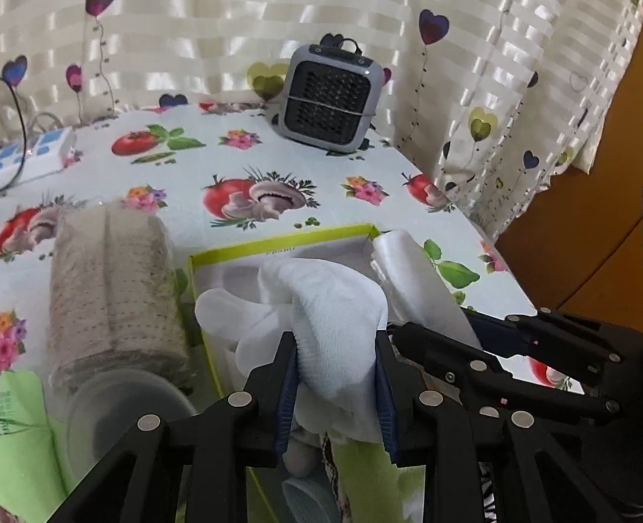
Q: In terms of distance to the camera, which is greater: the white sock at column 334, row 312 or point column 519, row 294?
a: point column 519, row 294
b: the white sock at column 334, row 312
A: a
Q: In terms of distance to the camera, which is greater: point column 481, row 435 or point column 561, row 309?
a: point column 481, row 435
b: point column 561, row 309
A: b
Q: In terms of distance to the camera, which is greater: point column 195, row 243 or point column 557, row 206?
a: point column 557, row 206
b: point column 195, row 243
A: a
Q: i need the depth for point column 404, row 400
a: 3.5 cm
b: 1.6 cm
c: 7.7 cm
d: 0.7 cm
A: c
